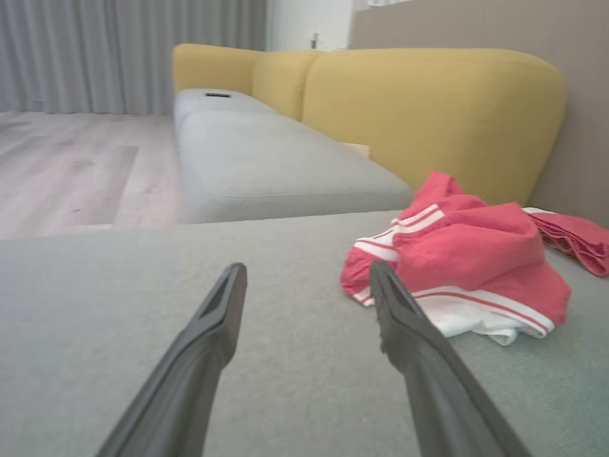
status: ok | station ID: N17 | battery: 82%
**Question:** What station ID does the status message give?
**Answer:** N17

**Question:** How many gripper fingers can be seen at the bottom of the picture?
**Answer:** Two fingers

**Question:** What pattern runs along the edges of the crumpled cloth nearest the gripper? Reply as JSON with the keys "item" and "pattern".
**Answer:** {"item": "crumpled cloth", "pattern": "red and white stripes"}

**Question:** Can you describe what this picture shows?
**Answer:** A gripper with two dark fingers faces a gray sofa with a yellow backrest, where a crumpled red and white cloth lies on the seat, with a wood-look floor and gray curtains behind.

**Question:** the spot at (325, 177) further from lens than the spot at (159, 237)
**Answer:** yes

